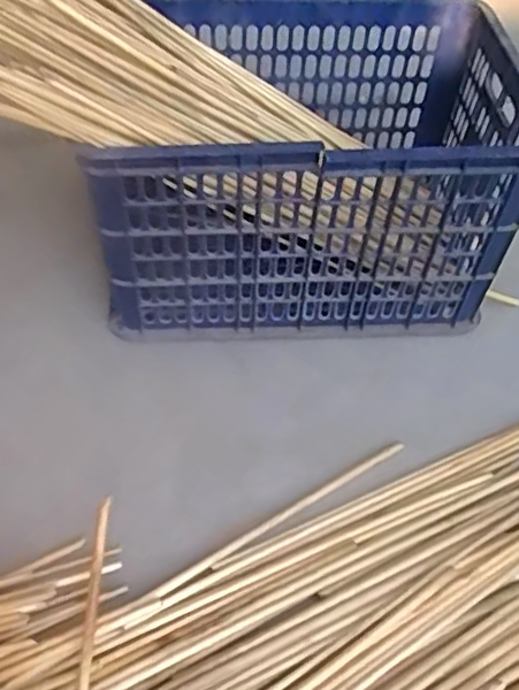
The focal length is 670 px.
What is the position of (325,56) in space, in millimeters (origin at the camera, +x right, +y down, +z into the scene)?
(87, -381, 892)

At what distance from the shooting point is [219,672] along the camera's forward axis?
1.895ft

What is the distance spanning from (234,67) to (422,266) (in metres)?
0.355

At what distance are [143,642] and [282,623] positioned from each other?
12.7 centimetres

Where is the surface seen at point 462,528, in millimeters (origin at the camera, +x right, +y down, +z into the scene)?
(206, 187, 680)

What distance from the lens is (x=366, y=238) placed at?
0.756 m

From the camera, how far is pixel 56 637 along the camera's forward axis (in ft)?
1.861

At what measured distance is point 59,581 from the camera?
0.615 metres

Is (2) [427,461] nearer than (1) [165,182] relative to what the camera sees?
No

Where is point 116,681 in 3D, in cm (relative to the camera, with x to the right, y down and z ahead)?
(-12.1, 28.6, 56.2)

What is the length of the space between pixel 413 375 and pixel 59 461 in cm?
45.3

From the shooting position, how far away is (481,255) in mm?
782

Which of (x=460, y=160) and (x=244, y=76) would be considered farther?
(x=244, y=76)

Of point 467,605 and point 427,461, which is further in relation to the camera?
point 427,461

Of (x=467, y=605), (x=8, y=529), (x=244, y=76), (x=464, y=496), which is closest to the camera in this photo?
(x=467, y=605)

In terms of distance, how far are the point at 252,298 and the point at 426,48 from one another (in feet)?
1.349

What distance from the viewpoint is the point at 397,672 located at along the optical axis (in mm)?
588

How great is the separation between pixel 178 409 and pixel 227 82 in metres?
0.419

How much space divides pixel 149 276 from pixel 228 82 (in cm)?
27.9

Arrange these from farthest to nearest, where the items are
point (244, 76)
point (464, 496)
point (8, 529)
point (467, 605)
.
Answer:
point (244, 76) > point (8, 529) > point (464, 496) > point (467, 605)

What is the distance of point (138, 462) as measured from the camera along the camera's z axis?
2.697 feet

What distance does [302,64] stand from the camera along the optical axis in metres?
0.901

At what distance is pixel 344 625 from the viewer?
2.005 feet
